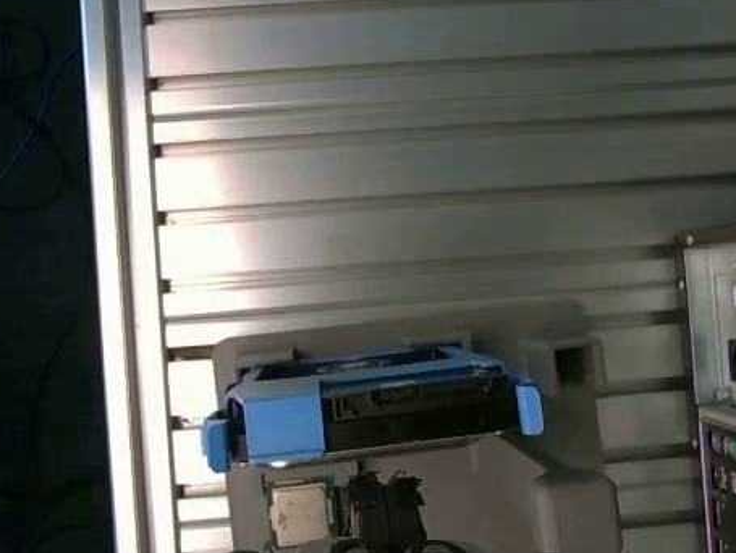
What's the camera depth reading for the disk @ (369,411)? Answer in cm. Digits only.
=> 22.0
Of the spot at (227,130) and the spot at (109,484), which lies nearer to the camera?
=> spot at (227,130)
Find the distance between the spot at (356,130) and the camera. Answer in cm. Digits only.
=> 38.0
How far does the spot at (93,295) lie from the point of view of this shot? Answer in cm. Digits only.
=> 116.2
